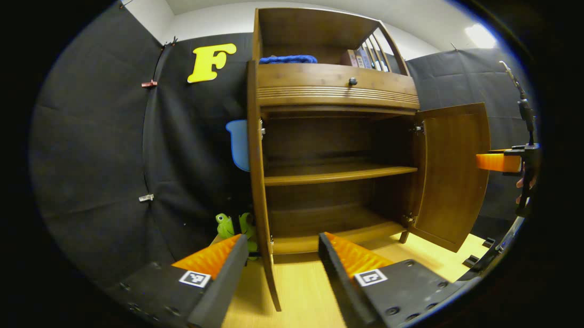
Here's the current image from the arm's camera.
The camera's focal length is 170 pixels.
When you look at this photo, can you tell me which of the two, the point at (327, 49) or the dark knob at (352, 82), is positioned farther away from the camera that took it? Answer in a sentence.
When the point at (327, 49) and the dark knob at (352, 82) are compared by camera distance, the farther is the point at (327, 49).

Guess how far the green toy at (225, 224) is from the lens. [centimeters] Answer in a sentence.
The image puts the green toy at (225, 224) at a depth of 55.7 centimeters.

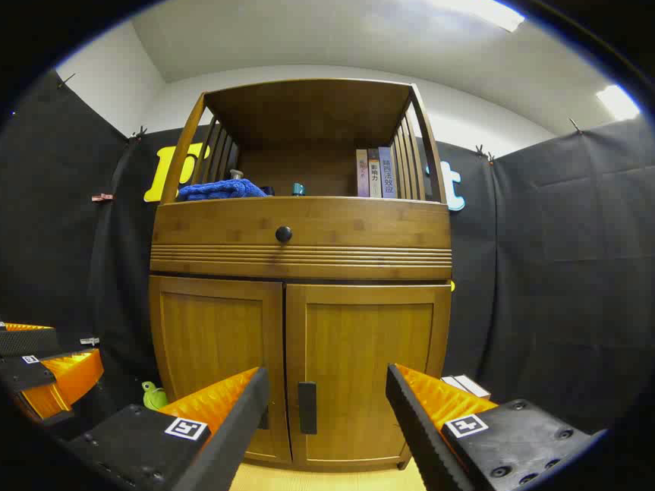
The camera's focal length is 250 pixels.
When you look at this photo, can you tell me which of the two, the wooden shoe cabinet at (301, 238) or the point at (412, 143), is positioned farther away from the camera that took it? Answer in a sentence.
When the wooden shoe cabinet at (301, 238) and the point at (412, 143) are compared by camera distance, the farther is the point at (412, 143).

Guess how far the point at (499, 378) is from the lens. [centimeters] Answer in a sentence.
The image puts the point at (499, 378) at a depth of 70.8 centimeters.

